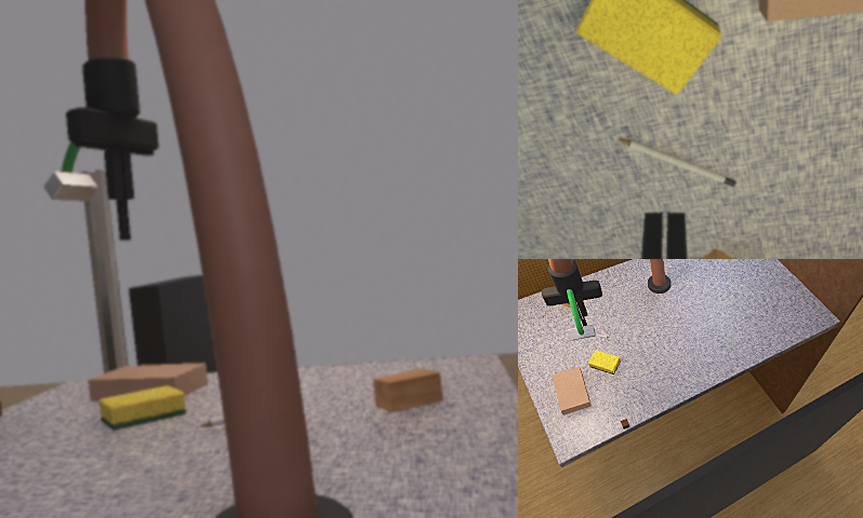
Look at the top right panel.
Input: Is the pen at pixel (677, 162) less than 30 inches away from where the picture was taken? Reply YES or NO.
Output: YES
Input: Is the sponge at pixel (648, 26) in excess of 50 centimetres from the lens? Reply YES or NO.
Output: NO
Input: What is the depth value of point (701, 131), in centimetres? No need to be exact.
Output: Around 33 centimetres.
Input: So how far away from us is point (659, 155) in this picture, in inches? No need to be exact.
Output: Estimated at 13 inches.
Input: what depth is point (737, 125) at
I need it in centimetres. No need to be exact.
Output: 33 centimetres from the camera.
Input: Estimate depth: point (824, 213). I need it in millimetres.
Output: Point (824, 213) sits about 389 millimetres away.
